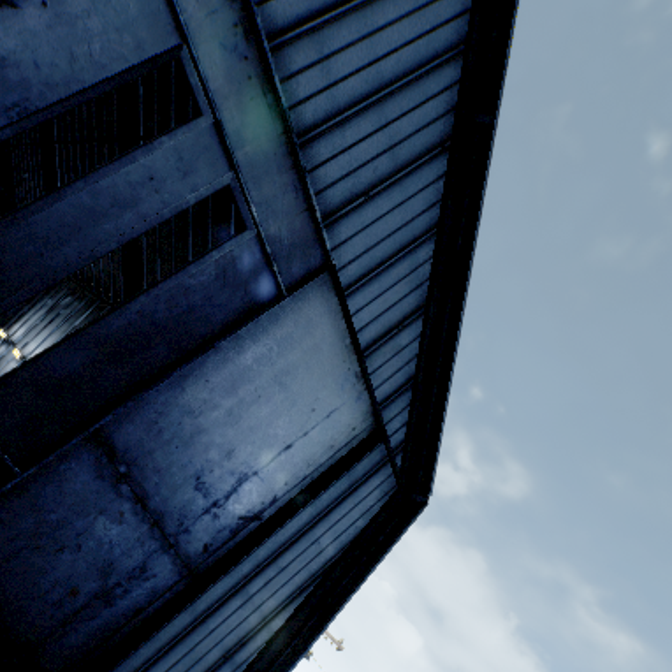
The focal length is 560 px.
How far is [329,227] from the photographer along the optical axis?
29.7 ft

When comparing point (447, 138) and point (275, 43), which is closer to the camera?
point (275, 43)

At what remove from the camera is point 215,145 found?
7.31 meters

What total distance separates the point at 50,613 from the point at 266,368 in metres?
4.86

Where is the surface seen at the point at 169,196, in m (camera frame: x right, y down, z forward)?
(-2.11, -1.75, 7.06)

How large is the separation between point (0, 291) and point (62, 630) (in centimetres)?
520

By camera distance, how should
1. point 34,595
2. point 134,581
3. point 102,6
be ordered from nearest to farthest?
point 102,6
point 34,595
point 134,581

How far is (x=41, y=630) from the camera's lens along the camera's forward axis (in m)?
7.44

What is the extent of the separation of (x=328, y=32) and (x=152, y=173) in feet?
10.8

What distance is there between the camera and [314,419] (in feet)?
32.4

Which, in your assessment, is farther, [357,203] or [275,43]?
[357,203]

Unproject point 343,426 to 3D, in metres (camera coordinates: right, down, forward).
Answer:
(0.12, 1.70, 10.41)

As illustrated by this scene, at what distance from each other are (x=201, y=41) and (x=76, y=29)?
1.48 metres

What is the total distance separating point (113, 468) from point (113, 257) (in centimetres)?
2067

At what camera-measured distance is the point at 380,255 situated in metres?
9.91

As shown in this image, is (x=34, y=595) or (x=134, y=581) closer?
(x=34, y=595)

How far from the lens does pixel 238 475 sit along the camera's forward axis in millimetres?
9093

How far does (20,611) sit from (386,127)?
9027 mm

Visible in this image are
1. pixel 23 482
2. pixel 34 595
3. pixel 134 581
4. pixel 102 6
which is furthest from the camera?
pixel 134 581

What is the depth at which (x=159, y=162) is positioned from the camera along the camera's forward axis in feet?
22.6

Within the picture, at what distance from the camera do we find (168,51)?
6.65 metres

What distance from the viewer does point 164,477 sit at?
8173 millimetres

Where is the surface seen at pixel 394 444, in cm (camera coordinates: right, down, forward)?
(116, 223, 1152)
